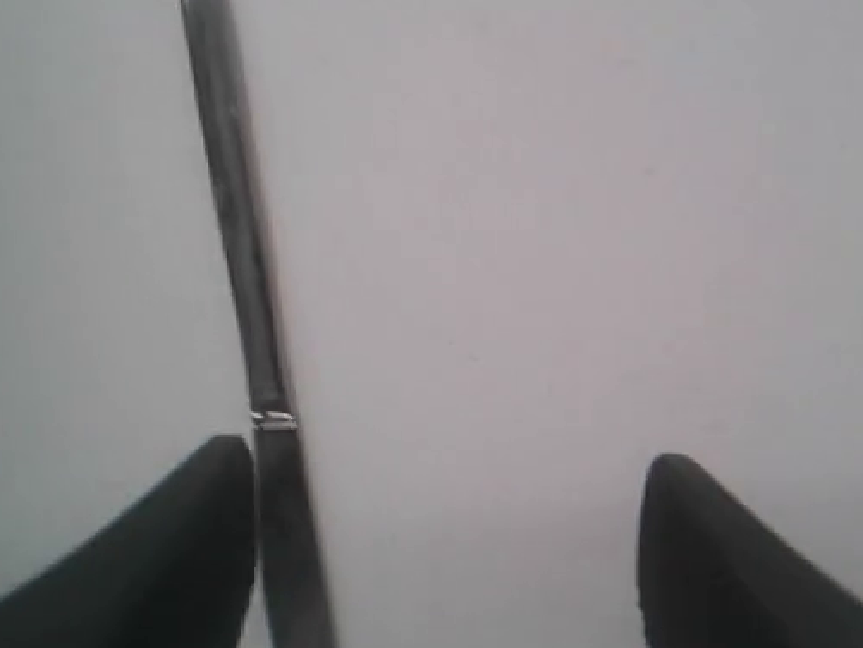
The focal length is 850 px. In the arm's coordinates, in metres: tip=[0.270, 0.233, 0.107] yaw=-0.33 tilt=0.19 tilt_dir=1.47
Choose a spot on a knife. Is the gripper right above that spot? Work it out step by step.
Knife: at (260, 370)
Going straight down, the gripper lands at: (462, 384)
Gap right in the image ≈ -0.053 m
Gap up in the image ≈ 0.003 m
Image right, in the arm's axes = (cos(yaw), sin(yaw)) = (cos(-0.33), sin(-0.33)) = (0.946, -0.324)
Image up, in the arm's axes = (-sin(yaw), cos(yaw)) = (0.324, 0.946)
Move = gap right × image right + gap up × image up = -0.053 × (0.946, -0.324) + 0.003 × (0.324, 0.946) = (-0.049, 0.020) m
Goal = tip + move = (0.270, 0.233) + (-0.049, 0.020) = (0.221, 0.253) m
Length of the move = √((-0.049)² + 0.020²) = 0.053 m
Lined up (within 0.02 m)? 0.053 ≥ 0.02, so no
